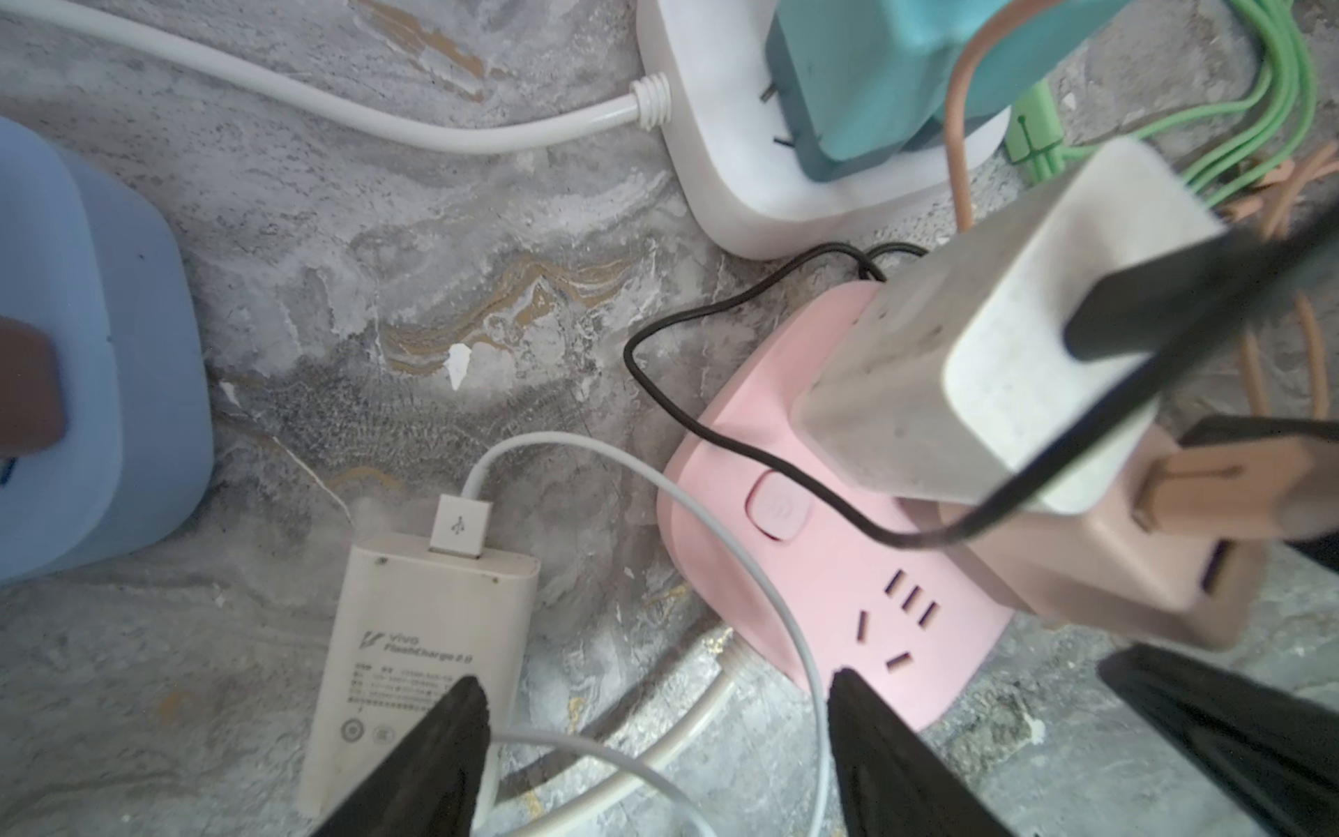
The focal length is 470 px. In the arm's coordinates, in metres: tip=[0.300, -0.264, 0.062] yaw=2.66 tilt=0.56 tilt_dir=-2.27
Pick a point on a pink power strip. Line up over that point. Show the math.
Pink power strip: pixel (895, 617)
Where the gripper would land: (629, 619)
Error right in the image ≈ 0.068 m
Error up in the image ≈ 0.006 m
Image right, in the arm's axes = (cos(yaw), sin(yaw)) = (cos(2.66), sin(2.66)) = (-0.886, 0.463)
Image up, in the arm's axes = (-sin(yaw), cos(yaw)) = (-0.463, -0.886)
Move = error right * image right + error up * image up = 0.068 * (-0.886, 0.463) + 0.006 * (-0.463, -0.886) = (-0.063, 0.026) m
New position = tip + move = (0.300, -0.264) + (-0.063, 0.026) = (0.237, -0.238) m
Length of the move = sqrt((-0.063)^2 + 0.026^2) = 0.068 m
Lined up before moving (within 0.02 m)? 0.068 >= 0.02, so no
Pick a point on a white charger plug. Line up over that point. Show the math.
White charger plug: pixel (434, 612)
Where the gripper would land: (629, 619)
Error right in the image ≈ -0.050 m
Error up in the image ≈ 0.011 m
Image right, in the arm's axes = (cos(yaw), sin(yaw)) = (cos(2.66), sin(2.66)) = (-0.886, 0.463)
Image up, in the arm's axes = (-sin(yaw), cos(yaw)) = (-0.463, -0.886)
Move = error right * image right + error up * image up = -0.050 * (-0.886, 0.463) + 0.011 * (-0.463, -0.886) = (0.039, -0.033) m
New position = tip + move = (0.300, -0.264) + (0.039, -0.033) = (0.339, -0.297) m
Length of the move = sqrt(0.039^2 + (-0.033)^2) = 0.051 m
Lined up before moving (within 0.02 m)? 0.051 >= 0.02, so no
